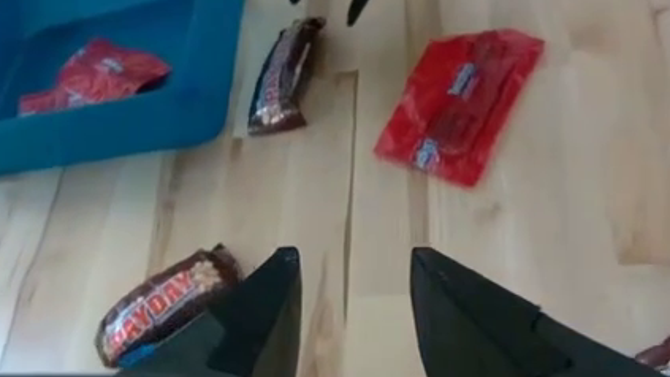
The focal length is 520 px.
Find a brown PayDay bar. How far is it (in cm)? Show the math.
Position in the image: (163, 304)
Edges: (97, 348), (233, 257)
Size in the image = √((233 − 97)² + (348 − 257)²) = 164 px
Actual size ≈ 8.9 cm
Depth = focal length × actual size ÷ size in the image = 520 × 8.9 ÷ 164 = 28.2 cm
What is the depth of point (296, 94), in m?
0.345
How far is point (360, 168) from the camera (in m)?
0.309
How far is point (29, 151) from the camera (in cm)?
36.9
